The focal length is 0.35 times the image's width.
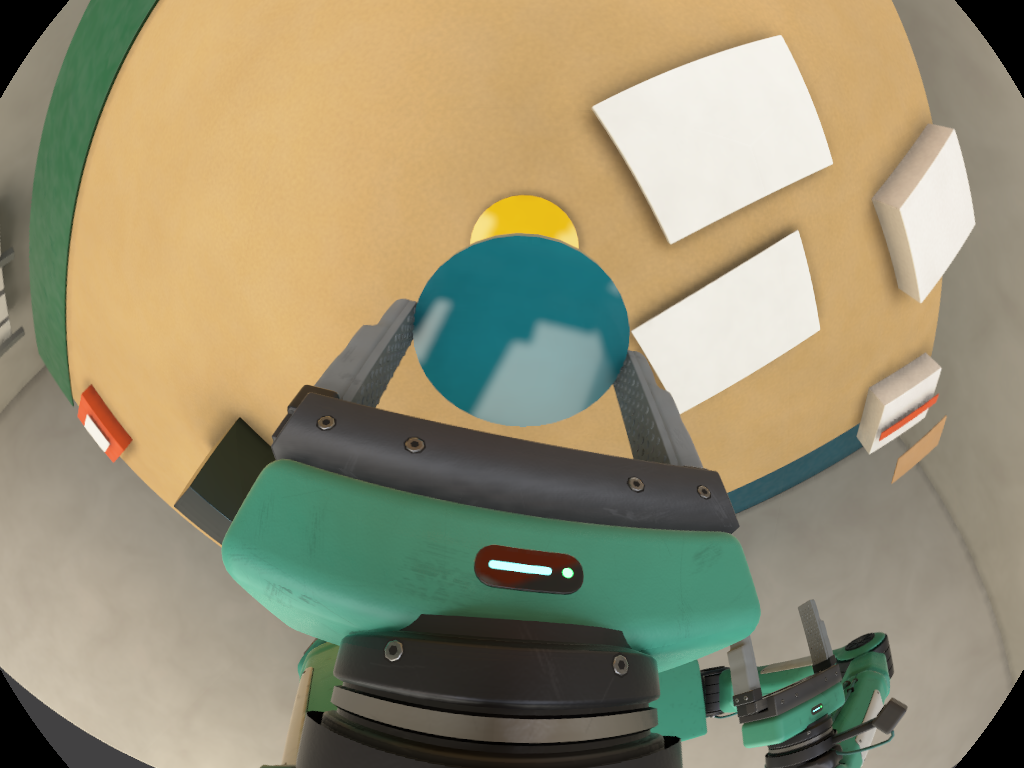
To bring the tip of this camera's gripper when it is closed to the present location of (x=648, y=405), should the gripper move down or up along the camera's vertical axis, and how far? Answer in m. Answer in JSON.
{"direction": "down", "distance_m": 0.028}

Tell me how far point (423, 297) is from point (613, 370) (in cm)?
9.4

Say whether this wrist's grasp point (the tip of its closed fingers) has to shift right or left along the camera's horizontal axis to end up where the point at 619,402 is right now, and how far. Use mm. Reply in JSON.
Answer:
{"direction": "right", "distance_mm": 46}

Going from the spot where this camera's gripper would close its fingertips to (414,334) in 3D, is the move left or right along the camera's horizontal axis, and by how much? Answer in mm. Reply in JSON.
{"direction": "left", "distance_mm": 49}

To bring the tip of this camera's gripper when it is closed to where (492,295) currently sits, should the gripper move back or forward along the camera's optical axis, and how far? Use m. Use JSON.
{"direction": "back", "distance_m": 0.018}

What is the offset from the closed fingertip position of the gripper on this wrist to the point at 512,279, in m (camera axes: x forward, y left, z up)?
(-0.023, 0.004, 0.023)

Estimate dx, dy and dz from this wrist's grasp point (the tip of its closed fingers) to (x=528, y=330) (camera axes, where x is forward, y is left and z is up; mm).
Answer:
(-9, -3, 4)

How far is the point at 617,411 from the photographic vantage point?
42.2 centimetres

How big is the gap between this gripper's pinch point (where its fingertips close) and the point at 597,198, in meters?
0.199

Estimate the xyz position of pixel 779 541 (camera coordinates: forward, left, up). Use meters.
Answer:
(1.525, -1.586, -0.934)

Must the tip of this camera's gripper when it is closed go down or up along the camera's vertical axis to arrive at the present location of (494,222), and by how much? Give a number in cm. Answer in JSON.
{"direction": "up", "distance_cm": 12.5}

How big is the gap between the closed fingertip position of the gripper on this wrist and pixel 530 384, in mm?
22

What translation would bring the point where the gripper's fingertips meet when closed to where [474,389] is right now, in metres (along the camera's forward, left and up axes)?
(0.011, 0.022, -0.022)

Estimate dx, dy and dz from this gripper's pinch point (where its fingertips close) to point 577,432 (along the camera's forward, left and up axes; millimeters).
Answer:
(283, -80, -82)

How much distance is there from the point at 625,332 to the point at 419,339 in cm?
9.4

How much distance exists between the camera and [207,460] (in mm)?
392

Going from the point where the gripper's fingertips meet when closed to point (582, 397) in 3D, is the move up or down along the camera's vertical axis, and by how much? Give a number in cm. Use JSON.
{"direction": "down", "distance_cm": 2.6}

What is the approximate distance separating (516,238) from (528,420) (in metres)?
0.094

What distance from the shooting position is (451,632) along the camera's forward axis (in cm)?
4.1

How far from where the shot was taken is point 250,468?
459mm
